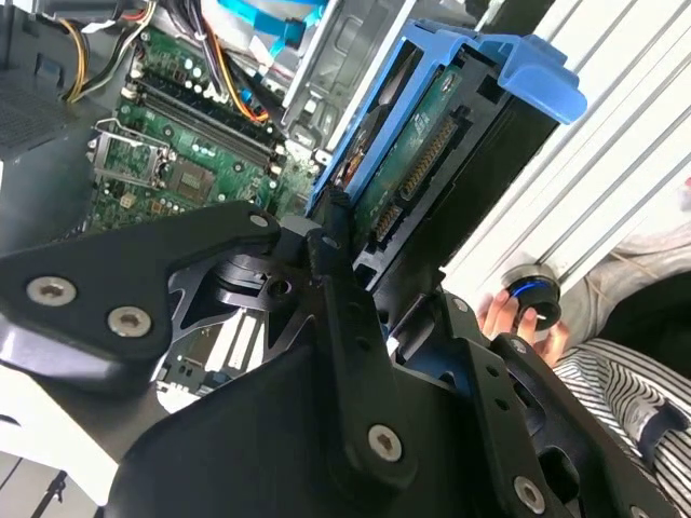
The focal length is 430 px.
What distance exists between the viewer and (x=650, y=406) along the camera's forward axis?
24.72 inches

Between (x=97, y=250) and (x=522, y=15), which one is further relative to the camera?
(x=522, y=15)

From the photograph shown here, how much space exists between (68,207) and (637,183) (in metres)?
0.588

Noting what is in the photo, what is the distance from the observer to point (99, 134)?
39.8cm

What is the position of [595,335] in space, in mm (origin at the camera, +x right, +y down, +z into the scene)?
(468, 145, 789)

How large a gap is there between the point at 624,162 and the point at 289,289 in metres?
0.458

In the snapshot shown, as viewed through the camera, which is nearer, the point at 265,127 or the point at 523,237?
the point at 265,127

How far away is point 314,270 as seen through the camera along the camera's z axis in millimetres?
107

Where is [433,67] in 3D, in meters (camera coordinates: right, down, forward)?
(0.027, -0.057, 0.128)

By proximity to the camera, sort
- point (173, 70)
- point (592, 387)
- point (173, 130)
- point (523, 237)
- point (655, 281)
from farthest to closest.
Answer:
1. point (592, 387)
2. point (655, 281)
3. point (523, 237)
4. point (173, 130)
5. point (173, 70)

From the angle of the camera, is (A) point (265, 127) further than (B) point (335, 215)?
Yes

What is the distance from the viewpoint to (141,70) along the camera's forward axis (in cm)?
38.3

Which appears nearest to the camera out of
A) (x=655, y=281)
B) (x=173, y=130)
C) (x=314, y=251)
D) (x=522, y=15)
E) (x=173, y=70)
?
(x=314, y=251)

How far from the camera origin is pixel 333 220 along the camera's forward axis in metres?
0.138

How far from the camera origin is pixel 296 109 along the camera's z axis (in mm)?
276

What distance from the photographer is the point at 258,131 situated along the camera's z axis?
1.328 feet

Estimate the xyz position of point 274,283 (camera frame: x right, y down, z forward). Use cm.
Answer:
(-1.8, 0.7, 11.1)

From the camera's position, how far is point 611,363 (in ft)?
2.338

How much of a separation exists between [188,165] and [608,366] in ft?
2.412

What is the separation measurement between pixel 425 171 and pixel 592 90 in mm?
382

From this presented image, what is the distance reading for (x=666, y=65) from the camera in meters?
0.390

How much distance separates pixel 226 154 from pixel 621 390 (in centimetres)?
71.0
